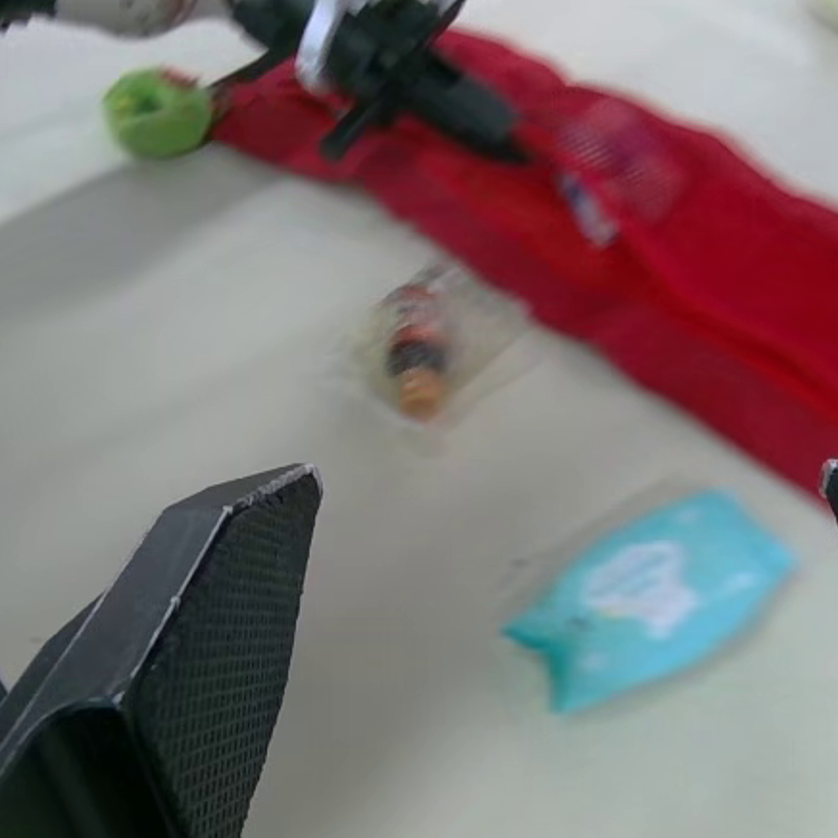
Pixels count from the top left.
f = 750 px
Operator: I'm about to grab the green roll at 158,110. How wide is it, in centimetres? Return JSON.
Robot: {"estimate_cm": 5.8}
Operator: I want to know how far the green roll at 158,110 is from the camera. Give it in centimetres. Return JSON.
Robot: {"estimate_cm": 40.8}
